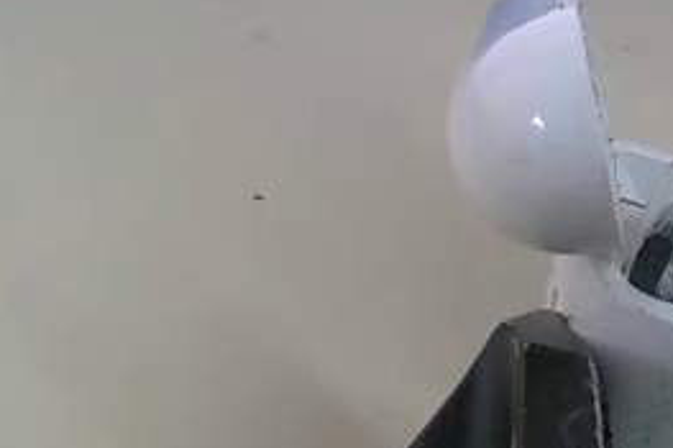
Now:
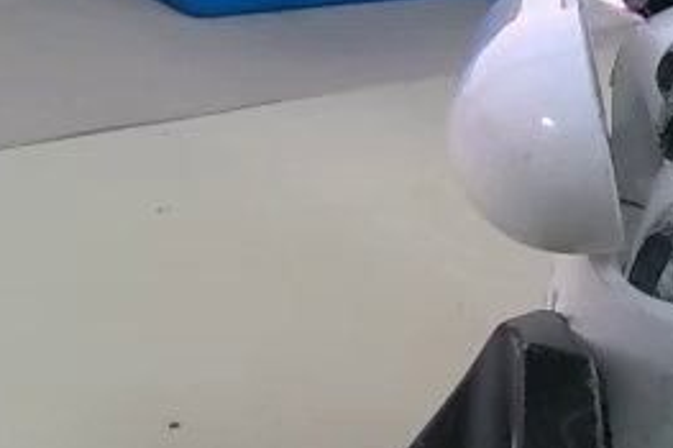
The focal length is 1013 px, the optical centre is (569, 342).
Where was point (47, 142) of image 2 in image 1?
out of view
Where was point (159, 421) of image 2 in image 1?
[243, 198]
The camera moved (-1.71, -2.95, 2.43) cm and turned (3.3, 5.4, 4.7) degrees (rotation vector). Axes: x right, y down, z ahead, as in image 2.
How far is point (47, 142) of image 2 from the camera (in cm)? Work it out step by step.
In image 1: out of view, so can't triangulate
Depth ≈ 30.4 cm
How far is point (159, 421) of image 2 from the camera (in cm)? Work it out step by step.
In image 1: (243, 198)
Lens distortion: small
Corrected for the turn = (243, 198) rotated by (-3.3, -5.4, -4.7) degrees = (128, 285)
Parallax in y = 285 − 421 = -136 px
Pixels from centre = 285 − 342 = -57 px
Depth = (focal length × move down − pixels from centre × move ahead) / parallax = (1013 × (-2.95) − (-57) × 2.43) / (-136) = (-2988.35 − (-138.51)) / (-136) = -2849.84 / (-136) = 21.0 cm
